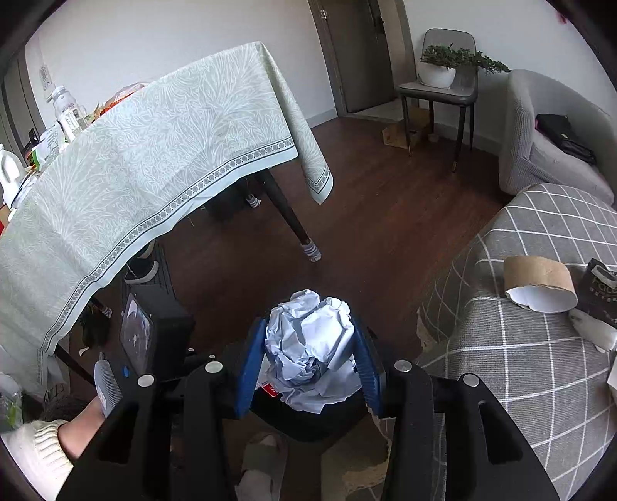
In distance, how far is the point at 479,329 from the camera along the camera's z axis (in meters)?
0.109

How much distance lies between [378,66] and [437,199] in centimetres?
202.0

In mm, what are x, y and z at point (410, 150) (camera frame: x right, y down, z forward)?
(645, -687, 1268)

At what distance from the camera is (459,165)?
108.0cm

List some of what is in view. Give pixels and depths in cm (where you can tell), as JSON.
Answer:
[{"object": "crumpled pale blue paper ball", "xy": [309, 347], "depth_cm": 10.0}, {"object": "grey checked cloth", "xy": [521, 366]}, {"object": "dark bin", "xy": [309, 424]}, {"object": "cardboard tube", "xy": [540, 285]}, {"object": "pale green cloth", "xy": [154, 154], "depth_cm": 33.8}]

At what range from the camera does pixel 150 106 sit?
285mm

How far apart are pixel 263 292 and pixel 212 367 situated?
777 mm

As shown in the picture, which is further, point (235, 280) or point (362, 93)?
point (362, 93)

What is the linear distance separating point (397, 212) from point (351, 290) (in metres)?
0.423

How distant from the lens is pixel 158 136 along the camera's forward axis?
1.069 feet

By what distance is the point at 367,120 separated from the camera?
1787 millimetres

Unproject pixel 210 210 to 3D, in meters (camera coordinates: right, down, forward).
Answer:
(-0.517, -0.260, 1.171)

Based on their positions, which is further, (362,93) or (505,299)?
(362,93)

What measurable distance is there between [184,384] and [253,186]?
1.213 metres

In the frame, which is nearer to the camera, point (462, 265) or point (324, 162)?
point (462, 265)

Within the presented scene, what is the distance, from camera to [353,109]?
79.67 inches

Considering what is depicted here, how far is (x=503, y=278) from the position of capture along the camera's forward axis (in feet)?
0.402

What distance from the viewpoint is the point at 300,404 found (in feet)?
0.354
